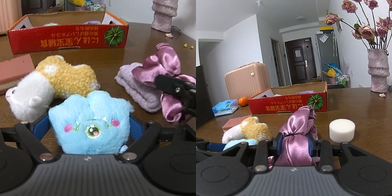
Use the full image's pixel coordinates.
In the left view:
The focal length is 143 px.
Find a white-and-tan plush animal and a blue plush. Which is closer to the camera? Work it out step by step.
White-and-tan plush animal: pixel (51, 83), depth: about 19.4 cm
Blue plush: pixel (89, 121), depth: about 12.0 cm
Compare the depths: 12.0 < 19.4
Closer to the camera: blue plush
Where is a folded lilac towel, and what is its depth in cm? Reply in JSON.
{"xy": [135, 87], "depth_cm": 21.7}
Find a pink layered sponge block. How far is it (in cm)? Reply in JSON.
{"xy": [7, 72], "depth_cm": 22.8}
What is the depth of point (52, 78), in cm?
19.4
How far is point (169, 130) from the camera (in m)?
0.086
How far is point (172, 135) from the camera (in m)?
0.083
